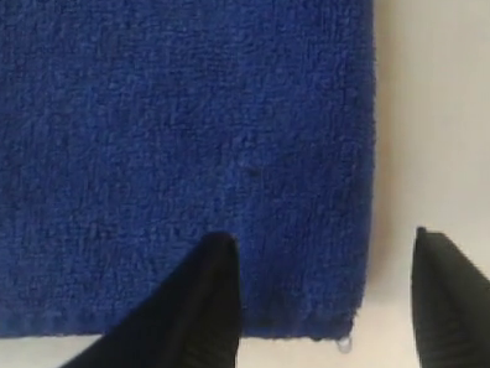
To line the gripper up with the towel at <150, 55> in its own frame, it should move 0.037 metres left and 0.038 metres up.
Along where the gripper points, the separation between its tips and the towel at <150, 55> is 0.026 metres.
